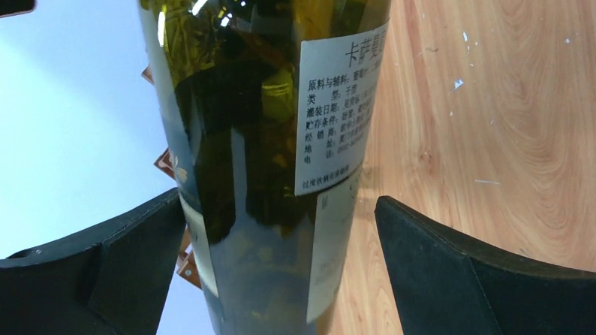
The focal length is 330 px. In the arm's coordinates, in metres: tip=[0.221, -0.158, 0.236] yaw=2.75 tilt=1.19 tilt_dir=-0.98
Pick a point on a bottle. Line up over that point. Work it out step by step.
Bottle: pixel (265, 41)
Spot straight below the gripper: (553, 145)
Offset right in the picture ≈ 0.050 m (measured in the arm's xy plane; from this camera angle, the point appears left of the landing spot)
Offset up in the picture ≈ 0.067 m
Picture right, in the arm's axes = (cos(yaw), sin(yaw)) = (cos(2.75), sin(2.75)) = (-0.924, 0.382)
Picture up, in the arm's axes = (-sin(yaw), cos(yaw)) = (-0.382, -0.924)
Move = offset right · picture right + offset up · picture up = 0.050 · (-0.924, 0.382) + 0.067 · (-0.382, -0.924) = (-0.072, -0.043) m
New position = tip + move = (0.221, -0.158) + (-0.072, -0.043) = (0.149, -0.201) m
Length of the move = √((-0.072)² + (-0.043)²) = 0.084 m
Lined up before moving (within 0.02 m)? 0.084 ≥ 0.02, so no
